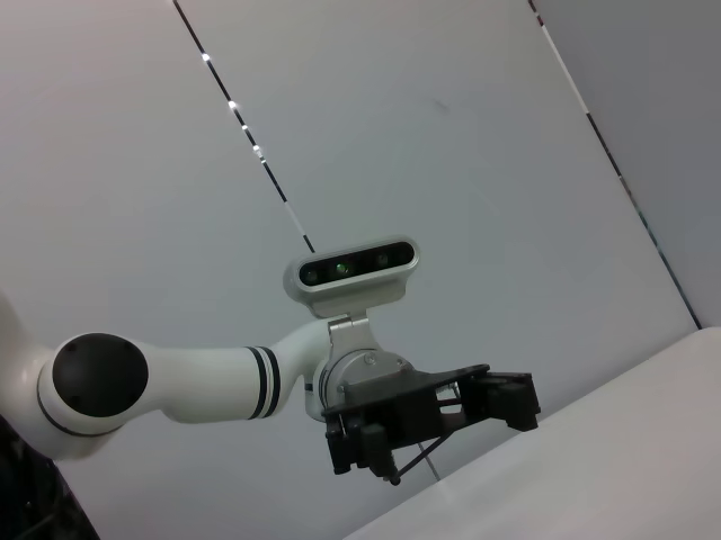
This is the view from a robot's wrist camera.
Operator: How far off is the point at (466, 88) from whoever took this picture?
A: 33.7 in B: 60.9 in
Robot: A
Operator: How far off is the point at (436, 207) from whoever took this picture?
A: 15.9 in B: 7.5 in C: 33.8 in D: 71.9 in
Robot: C
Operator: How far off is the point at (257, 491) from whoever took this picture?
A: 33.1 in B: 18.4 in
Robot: A
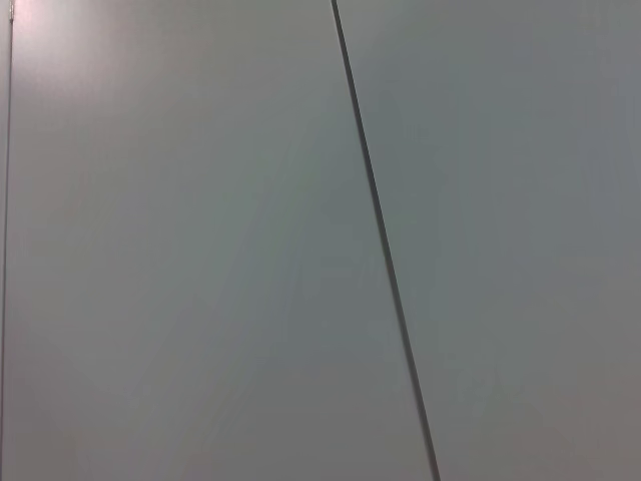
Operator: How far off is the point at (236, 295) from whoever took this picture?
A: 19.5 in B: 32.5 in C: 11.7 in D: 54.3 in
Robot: A
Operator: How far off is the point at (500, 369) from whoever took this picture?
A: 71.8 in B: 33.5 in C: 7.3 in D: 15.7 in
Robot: D
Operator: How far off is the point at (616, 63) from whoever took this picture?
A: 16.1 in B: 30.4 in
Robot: A
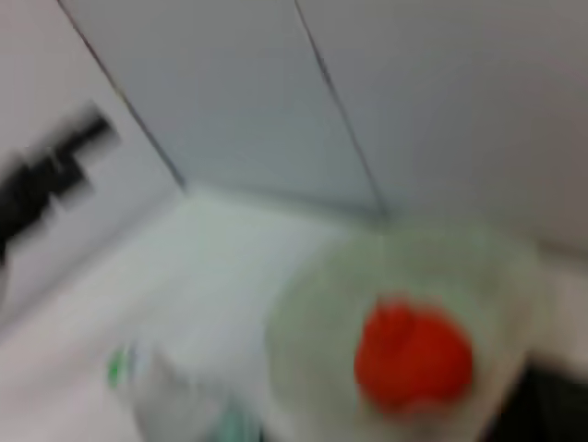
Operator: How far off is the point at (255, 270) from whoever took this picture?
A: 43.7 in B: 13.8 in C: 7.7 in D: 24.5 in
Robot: D
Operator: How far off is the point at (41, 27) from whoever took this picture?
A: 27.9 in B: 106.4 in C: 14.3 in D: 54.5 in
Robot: A
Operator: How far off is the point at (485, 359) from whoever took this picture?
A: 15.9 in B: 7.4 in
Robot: A
